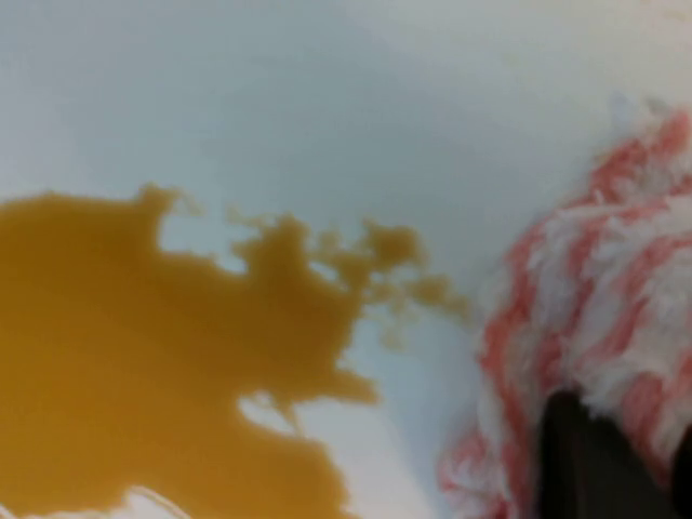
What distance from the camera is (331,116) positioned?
0.384 feet

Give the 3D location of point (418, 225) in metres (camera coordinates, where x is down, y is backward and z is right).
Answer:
(-0.008, -0.118, 0.015)

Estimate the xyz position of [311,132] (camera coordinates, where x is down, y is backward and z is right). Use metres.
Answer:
(-0.024, -0.118, -0.005)

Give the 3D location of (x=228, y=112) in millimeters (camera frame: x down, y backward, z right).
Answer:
(-28, -119, -20)

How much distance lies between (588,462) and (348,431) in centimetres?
4.5

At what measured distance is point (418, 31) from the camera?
115 millimetres

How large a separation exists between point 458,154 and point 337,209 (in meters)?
0.024

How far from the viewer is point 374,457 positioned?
122 millimetres

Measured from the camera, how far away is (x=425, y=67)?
115 millimetres

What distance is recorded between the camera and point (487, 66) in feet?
0.376

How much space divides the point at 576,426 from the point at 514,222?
36 millimetres

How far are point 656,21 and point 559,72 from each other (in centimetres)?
1.9

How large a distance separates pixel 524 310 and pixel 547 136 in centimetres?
3.1

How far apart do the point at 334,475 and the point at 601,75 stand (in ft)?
0.282

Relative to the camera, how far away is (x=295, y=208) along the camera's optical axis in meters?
0.119

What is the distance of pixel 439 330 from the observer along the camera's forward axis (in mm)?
119

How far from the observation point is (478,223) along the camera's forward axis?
117 mm

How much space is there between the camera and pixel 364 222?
11.8 centimetres
